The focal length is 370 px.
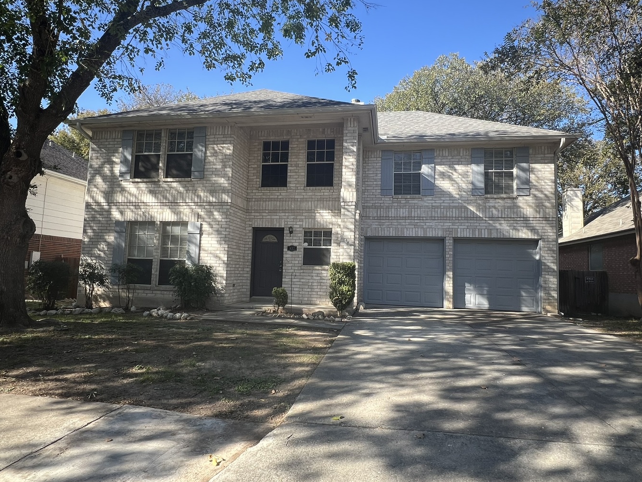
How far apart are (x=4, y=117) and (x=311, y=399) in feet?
27.9

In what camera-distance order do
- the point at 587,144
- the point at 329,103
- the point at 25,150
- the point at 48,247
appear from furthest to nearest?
the point at 587,144, the point at 48,247, the point at 329,103, the point at 25,150

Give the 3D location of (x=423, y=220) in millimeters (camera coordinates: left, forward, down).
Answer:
(-3335, 12187, -655)

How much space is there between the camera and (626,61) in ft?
31.8

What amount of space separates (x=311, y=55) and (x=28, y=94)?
6.43 m

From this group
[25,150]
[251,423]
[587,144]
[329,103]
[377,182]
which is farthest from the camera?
[587,144]

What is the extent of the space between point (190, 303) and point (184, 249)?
5.82ft

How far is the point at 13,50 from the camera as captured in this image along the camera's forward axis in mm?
7613

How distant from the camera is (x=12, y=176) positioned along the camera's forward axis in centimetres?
721

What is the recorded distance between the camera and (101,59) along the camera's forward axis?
783 cm

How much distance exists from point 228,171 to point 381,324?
6.02m

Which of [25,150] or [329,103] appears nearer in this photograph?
[25,150]

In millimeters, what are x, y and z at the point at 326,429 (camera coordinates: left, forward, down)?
(-48, 3321, 1669)

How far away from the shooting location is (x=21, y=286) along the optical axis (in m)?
7.45

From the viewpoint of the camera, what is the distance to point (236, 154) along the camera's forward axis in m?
11.2

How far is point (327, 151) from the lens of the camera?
38.0ft

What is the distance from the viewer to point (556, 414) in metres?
3.67

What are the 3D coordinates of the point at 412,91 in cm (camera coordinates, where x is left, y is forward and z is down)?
(-607, 2473, -992)

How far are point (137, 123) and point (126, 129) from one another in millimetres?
545

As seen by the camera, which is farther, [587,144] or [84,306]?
[587,144]

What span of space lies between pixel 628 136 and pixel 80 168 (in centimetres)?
2131

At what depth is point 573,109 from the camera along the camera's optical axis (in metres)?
21.0

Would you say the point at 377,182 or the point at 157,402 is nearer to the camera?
the point at 157,402
